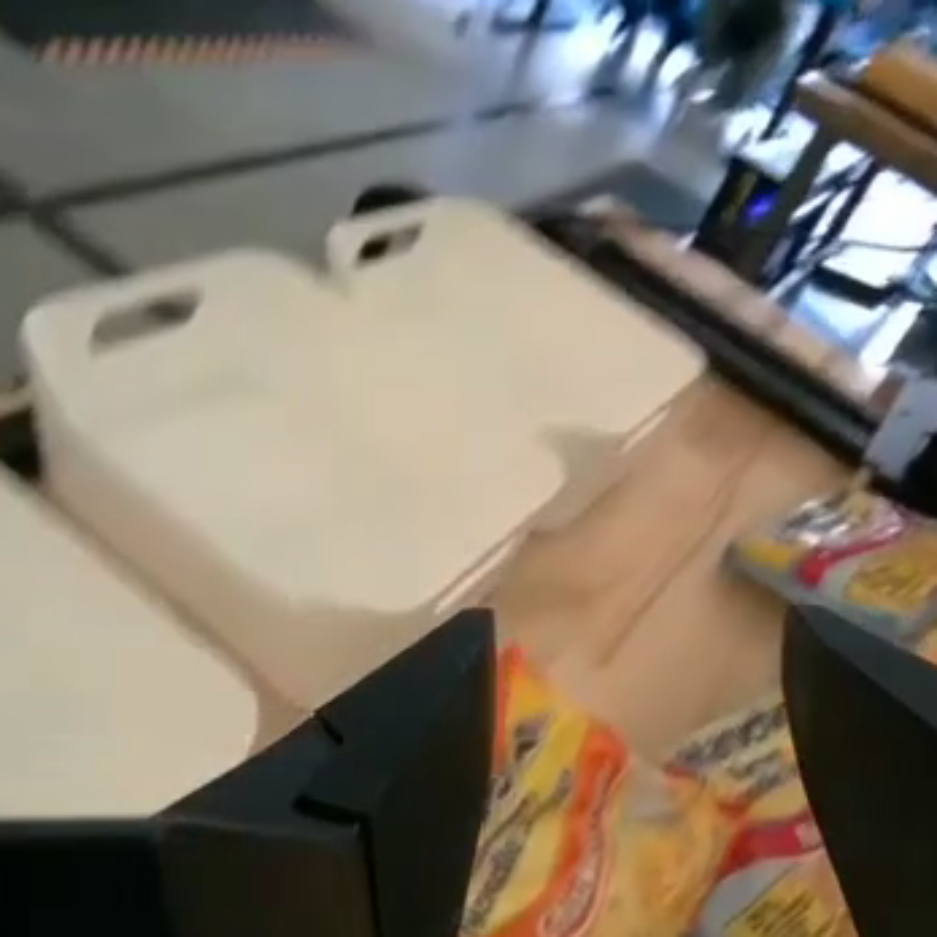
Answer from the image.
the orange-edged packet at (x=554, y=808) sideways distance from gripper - Left 1.1 centimetres
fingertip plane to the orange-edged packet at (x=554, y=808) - 15.3 centimetres
